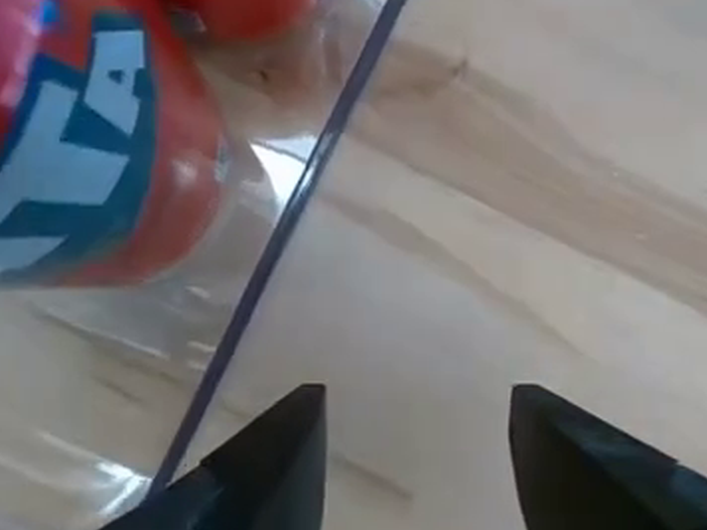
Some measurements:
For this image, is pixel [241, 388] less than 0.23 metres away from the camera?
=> yes
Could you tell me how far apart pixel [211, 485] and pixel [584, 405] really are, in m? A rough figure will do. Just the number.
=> 0.13
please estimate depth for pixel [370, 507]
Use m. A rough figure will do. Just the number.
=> 0.17
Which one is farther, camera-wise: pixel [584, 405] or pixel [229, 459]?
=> pixel [584, 405]
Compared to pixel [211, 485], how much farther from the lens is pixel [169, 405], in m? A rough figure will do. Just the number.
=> 0.10
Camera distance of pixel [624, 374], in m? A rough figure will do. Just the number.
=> 0.17
